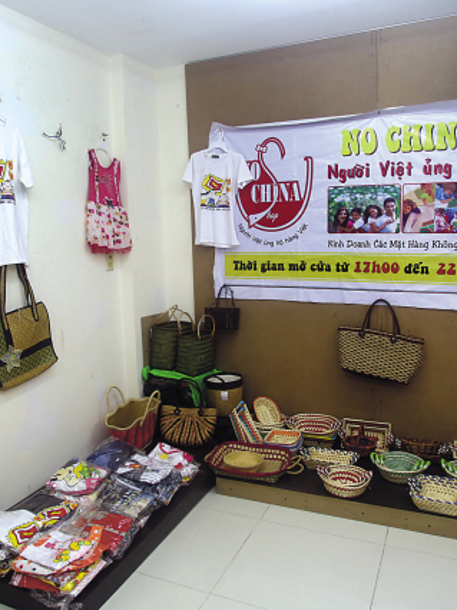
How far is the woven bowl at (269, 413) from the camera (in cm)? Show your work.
Endpoints: (266, 396), (266, 426)
Physical span ≈ 21.5 cm
Span in the image = 426 − 396 = 30 px
Focal length ≈ 490 px
Depth = focal length × physical span / span in the image = 490 × 21.5 / 30 = 351.2 cm
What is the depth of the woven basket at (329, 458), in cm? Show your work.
Endpoints: (301, 457), (359, 457)
Physical span ≈ 35.0 cm
Span in the image = 359 − 301 = 58 px
Depth = focal length × physical span / span in the image = 490 × 35.0 / 58 = 295.7 cm
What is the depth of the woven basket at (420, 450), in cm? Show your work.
Endpoints: (394, 444), (439, 448)
Physical span ≈ 27.2 cm
Span in the image = √((439 − 394)² + (448 − 444)²) = 45 px
Depth = focal length × physical span / span in the image = 490 × 27.2 / 45 = 296.2 cm
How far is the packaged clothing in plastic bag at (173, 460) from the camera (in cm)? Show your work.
Endpoints: (155, 446), (194, 475)
Physical span ≈ 30.0 cm
Span in the image = √((194 − 155)² + (475 − 446)²) = 49 px
Depth = focal length × physical span / span in the image = 490 × 30.0 / 49 = 300.0 cm
